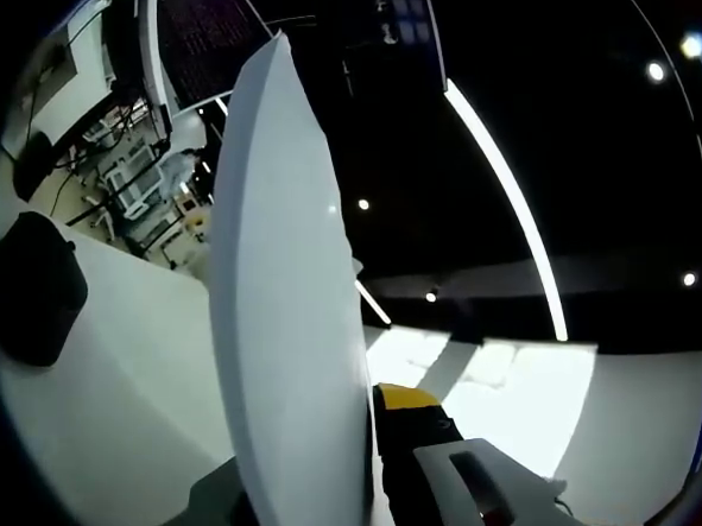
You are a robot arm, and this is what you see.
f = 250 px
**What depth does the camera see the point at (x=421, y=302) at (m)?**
3.91

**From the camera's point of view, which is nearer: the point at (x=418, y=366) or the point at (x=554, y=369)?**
point at (x=554, y=369)

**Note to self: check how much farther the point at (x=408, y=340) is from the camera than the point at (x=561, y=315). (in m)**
2.62

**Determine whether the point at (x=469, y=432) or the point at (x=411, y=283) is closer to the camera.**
point at (x=469, y=432)

